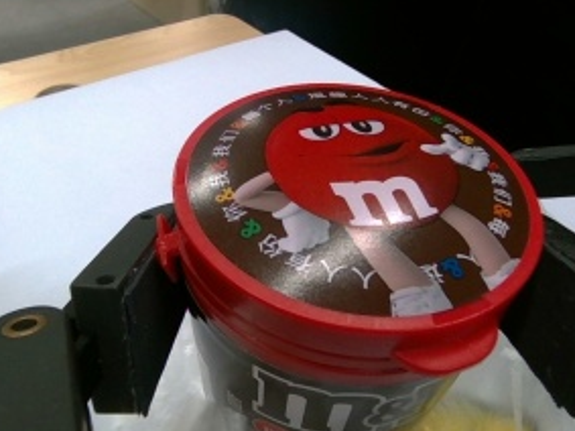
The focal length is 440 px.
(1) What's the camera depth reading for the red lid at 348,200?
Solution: Depth: 7.8 cm.
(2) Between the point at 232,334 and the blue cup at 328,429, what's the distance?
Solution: I can't find the blue cup in this picture.
